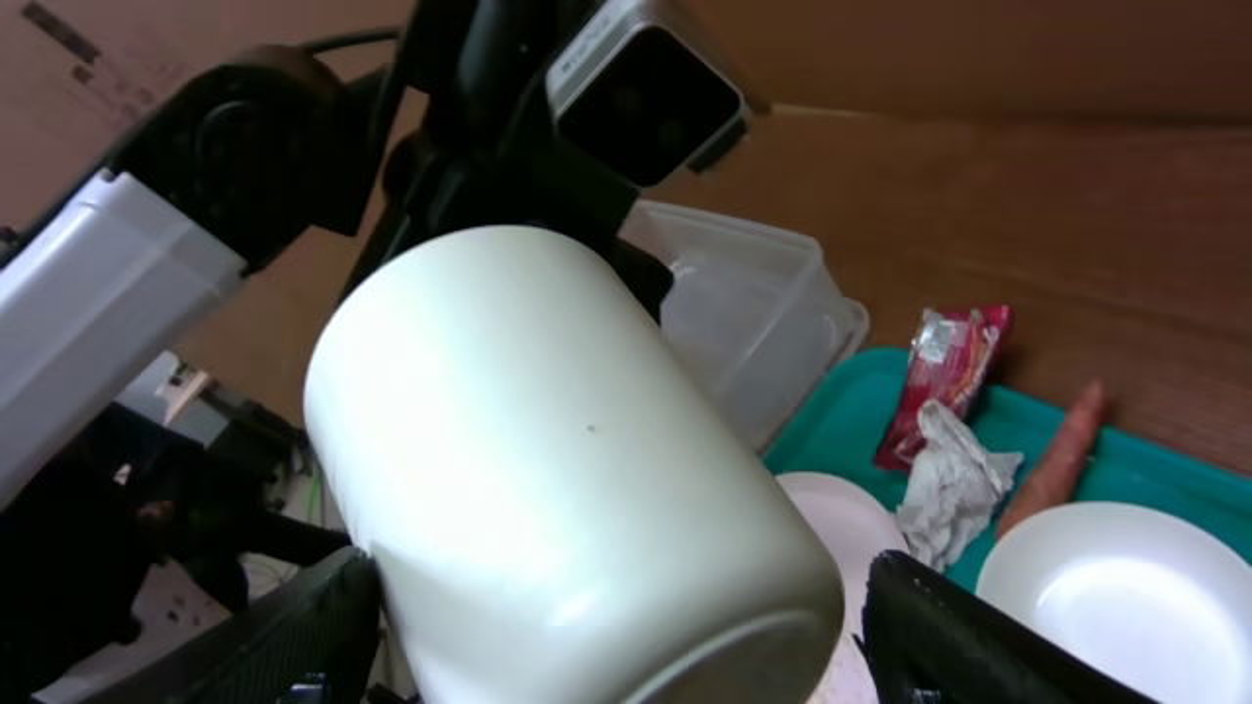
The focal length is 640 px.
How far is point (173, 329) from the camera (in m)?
0.243
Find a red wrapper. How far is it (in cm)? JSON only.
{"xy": [959, 341], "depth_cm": 44.7}
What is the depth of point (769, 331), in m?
0.495
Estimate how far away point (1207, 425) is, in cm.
36.0
